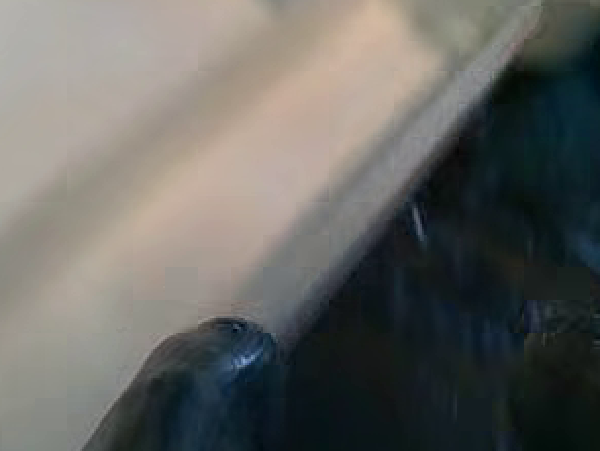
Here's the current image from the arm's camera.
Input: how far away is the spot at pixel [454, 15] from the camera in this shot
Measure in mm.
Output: It's about 244 millimeters away.
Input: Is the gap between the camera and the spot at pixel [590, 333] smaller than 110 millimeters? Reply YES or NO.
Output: YES
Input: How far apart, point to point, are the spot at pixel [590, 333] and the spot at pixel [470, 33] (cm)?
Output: My estimate is 17.3 centimeters.
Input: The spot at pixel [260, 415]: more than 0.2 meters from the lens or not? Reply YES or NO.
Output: NO
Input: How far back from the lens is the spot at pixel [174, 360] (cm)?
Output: That's 8.3 centimeters.
